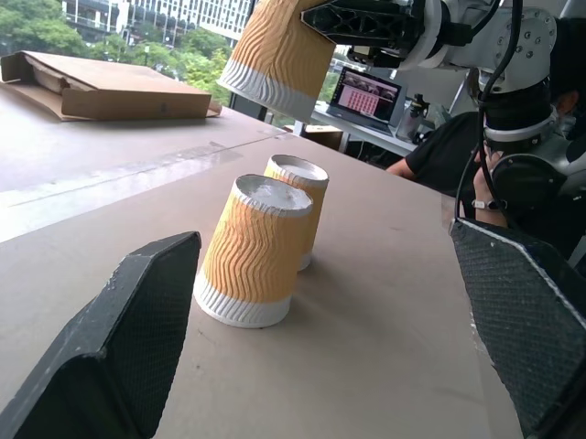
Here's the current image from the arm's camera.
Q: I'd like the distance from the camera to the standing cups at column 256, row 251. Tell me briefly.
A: 9 inches from the camera.
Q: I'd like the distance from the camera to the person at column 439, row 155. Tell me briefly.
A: 40 inches from the camera.
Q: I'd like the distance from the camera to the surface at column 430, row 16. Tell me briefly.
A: 10 inches from the camera.
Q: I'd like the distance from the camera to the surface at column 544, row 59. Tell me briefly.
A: 12 inches from the camera.
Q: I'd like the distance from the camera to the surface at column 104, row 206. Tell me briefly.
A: 12 inches from the camera.
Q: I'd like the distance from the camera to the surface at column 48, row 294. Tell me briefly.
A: 8 inches from the camera.
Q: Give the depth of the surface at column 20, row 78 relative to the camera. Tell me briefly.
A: Roughly 20 inches.
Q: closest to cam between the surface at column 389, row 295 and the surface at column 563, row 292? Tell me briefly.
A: It looks like the surface at column 563, row 292 is nearer.
